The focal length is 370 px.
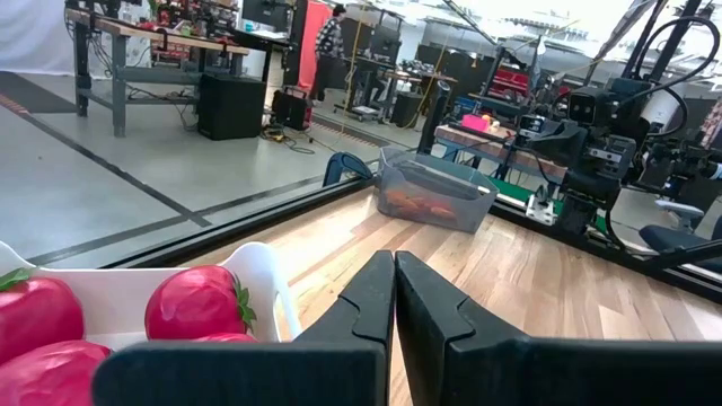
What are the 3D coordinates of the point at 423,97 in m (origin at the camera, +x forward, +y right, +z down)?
(5.313, 0.879, -1.579)

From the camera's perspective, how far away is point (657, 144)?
1.590 m

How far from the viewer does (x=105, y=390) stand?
3.6cm

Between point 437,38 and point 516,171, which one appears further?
point 437,38

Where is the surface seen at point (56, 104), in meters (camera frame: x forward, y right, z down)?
(3.219, -2.727, -0.906)

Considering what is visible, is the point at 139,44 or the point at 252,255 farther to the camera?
the point at 139,44

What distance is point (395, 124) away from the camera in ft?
18.283

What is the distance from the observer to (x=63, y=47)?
3.652m

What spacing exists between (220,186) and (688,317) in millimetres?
2564

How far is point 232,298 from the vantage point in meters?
0.237

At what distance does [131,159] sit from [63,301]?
2866mm

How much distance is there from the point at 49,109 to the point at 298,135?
226.4 cm

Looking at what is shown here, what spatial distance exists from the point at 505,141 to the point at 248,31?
3.162m

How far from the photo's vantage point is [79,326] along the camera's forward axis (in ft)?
0.722

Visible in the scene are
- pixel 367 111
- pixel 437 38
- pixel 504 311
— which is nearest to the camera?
pixel 504 311

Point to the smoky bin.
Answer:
[452,179]

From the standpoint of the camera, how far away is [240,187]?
8.709 ft

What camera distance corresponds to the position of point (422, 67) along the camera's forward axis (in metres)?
5.013
